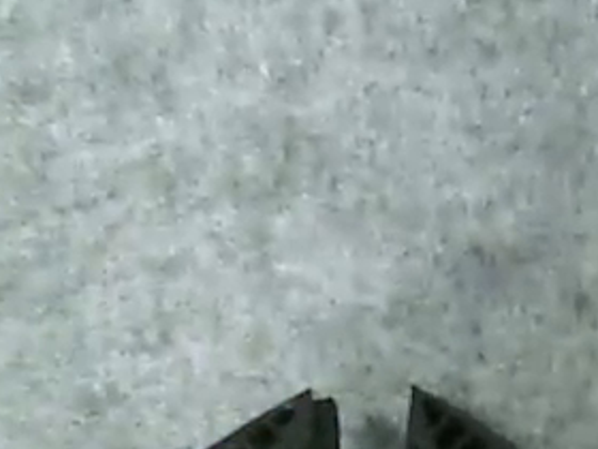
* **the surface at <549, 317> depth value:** 0.14 m
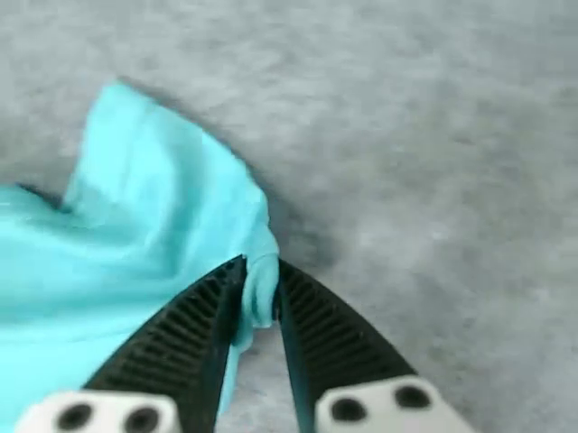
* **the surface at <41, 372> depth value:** 0.15 m
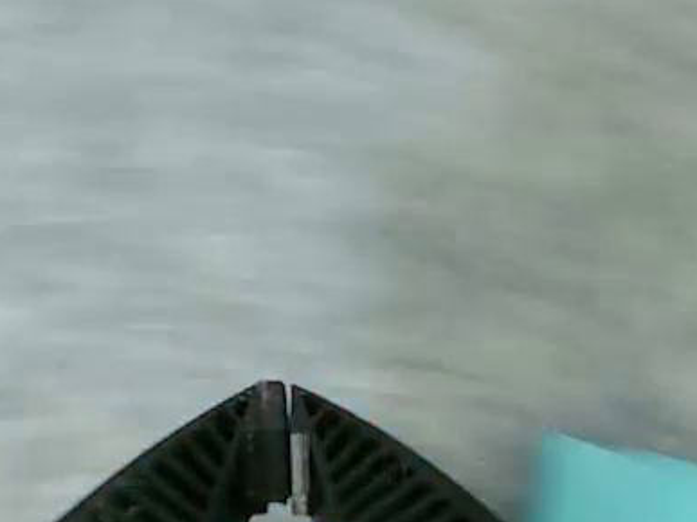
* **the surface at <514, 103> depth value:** 0.18 m
